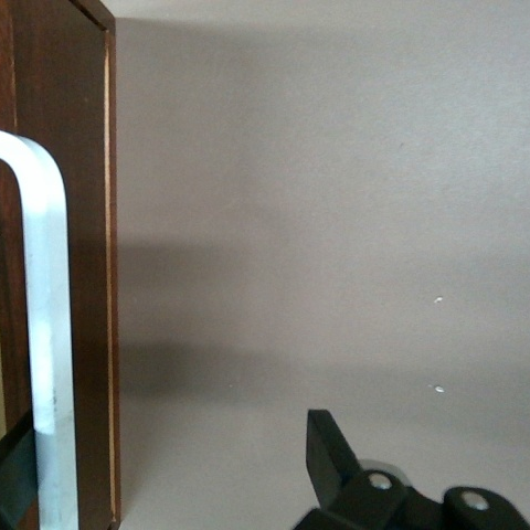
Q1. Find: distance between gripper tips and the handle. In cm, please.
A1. 10cm

